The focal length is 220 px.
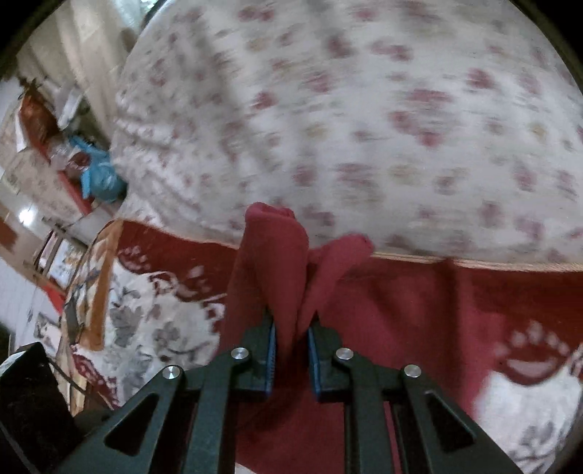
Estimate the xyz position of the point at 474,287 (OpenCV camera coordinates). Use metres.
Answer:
(0.199, 0.038, 0.175)

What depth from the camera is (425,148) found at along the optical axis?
0.558 feet

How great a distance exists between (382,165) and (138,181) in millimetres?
638

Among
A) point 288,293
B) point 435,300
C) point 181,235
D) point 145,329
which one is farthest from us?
point 181,235

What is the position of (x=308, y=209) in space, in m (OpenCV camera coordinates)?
(0.026, -0.052, 0.277)

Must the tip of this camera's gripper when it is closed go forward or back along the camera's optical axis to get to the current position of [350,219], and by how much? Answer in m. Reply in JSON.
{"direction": "forward", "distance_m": 0.124}

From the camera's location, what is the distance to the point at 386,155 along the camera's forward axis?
0.195 metres

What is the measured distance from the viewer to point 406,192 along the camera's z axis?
20.1 cm

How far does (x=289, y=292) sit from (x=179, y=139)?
431mm

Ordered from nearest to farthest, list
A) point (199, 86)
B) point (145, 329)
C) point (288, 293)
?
point (288, 293) → point (199, 86) → point (145, 329)

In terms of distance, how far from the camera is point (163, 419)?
4.3 centimetres

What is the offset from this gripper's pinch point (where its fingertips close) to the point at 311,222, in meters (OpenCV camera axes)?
(0.029, -0.074, 0.157)

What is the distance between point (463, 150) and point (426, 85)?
0.242 feet

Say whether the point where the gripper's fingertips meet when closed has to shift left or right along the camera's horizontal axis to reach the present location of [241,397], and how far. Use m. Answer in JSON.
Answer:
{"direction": "left", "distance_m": 0.017}

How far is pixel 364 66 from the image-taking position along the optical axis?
6.32 inches

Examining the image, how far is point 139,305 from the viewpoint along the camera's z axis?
0.457 meters

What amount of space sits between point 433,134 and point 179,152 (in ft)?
1.451

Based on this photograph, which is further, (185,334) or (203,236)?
(203,236)

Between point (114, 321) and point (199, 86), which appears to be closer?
point (199, 86)

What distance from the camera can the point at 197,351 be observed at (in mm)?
285

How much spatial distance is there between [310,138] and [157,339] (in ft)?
1.313

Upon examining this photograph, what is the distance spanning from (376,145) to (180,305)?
1.279ft

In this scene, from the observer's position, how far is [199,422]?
0.143ft

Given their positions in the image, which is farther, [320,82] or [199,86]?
[199,86]

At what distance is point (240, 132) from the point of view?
275mm

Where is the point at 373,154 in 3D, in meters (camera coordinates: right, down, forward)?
(0.088, -0.099, 0.202)

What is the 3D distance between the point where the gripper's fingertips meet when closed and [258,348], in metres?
0.048
